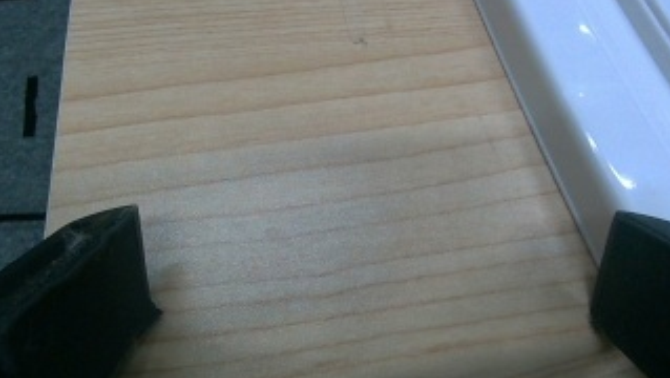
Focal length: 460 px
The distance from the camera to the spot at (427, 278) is 10 centimetres.
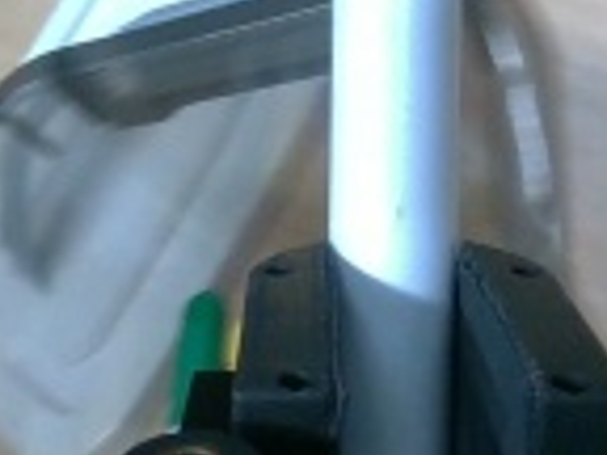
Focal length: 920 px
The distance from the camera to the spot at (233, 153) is 37 centimetres.
